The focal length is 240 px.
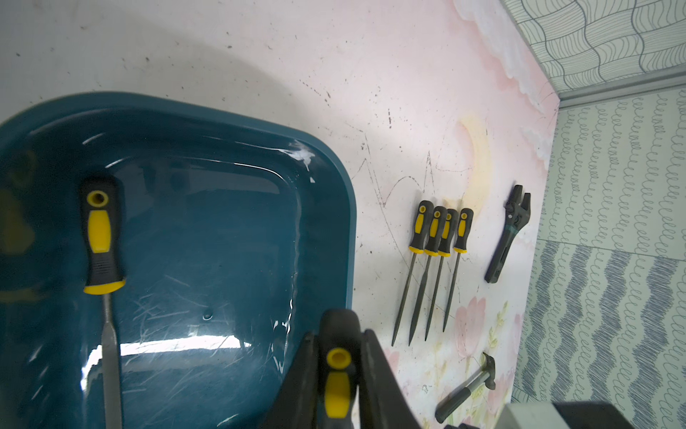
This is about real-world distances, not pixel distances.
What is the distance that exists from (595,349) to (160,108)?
0.816 m

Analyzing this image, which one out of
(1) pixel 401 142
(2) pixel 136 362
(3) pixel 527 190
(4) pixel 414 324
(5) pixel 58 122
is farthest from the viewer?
(3) pixel 527 190

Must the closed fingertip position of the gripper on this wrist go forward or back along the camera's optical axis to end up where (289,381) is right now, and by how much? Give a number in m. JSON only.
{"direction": "back", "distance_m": 0.029}

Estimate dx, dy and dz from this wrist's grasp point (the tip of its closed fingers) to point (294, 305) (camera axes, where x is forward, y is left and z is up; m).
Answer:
(0.122, 0.039, -0.031)

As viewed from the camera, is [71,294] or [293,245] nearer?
[71,294]

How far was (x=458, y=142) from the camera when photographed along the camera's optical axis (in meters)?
0.351

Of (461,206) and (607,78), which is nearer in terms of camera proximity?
(461,206)

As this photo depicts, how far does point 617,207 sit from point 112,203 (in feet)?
2.734

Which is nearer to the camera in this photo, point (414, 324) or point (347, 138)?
point (347, 138)

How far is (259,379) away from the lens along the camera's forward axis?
0.669 ft

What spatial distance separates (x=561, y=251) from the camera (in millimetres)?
588

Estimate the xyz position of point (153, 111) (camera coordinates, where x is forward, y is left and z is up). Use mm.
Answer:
(97, 74, 37)

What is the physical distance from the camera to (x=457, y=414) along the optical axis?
409 millimetres

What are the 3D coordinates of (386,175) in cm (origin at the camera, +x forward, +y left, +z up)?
(27.4, -5.5, 3.5)

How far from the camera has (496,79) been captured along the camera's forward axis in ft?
1.315

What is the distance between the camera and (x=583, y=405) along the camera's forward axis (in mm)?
102

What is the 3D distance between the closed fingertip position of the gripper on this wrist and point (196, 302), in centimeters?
12.8

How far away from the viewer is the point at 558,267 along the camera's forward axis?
0.588 metres

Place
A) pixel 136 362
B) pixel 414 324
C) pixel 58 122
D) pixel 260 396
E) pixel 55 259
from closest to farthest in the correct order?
pixel 58 122
pixel 55 259
pixel 136 362
pixel 260 396
pixel 414 324

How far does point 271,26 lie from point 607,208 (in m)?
0.754

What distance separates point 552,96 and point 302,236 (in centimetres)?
67.6

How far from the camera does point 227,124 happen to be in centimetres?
11.7

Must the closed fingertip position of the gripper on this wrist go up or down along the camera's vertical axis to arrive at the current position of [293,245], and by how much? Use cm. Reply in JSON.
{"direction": "up", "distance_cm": 2.0}

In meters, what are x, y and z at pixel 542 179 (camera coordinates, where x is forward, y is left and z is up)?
(0.555, -0.472, 0.063)

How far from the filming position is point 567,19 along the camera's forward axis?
0.433m

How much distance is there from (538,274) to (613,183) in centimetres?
24.6

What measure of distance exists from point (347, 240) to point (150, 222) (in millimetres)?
128
